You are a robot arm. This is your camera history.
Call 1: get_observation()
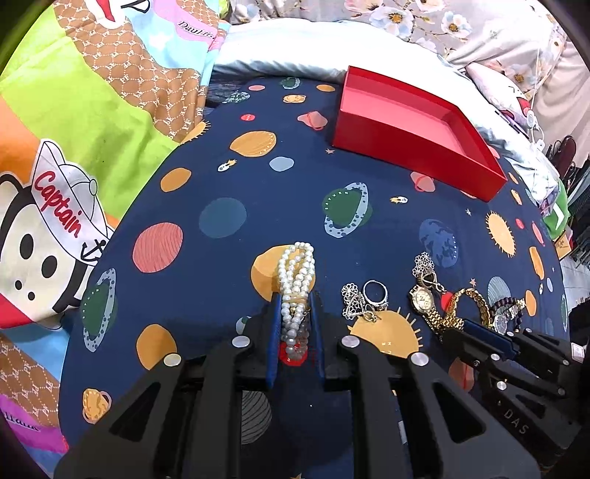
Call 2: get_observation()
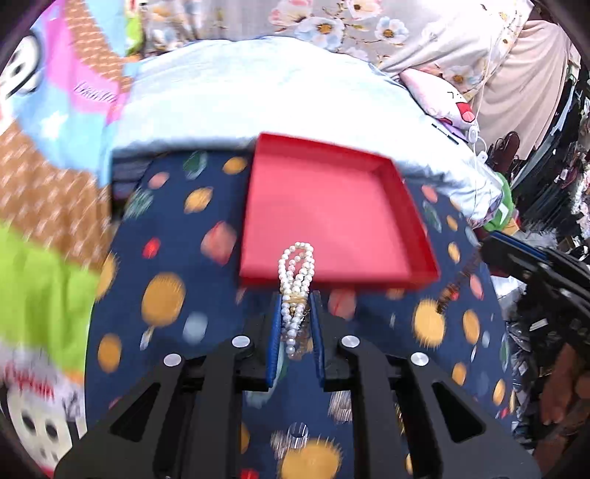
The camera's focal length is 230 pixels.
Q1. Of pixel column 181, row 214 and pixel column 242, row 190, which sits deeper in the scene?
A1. pixel column 242, row 190

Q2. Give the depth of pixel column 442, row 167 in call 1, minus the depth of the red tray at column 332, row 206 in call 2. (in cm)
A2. -12.1

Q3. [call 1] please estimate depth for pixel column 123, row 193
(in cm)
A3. 22.0

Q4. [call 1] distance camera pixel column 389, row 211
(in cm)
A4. 20.3

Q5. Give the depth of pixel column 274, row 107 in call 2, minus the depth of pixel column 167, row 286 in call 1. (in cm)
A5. 25.8

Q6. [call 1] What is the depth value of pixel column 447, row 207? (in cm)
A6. 21.5

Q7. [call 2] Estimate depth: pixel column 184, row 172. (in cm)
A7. 31.7

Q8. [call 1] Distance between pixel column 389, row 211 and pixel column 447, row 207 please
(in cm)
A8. 8.4

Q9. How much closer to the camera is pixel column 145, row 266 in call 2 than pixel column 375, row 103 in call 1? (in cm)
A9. 10.8

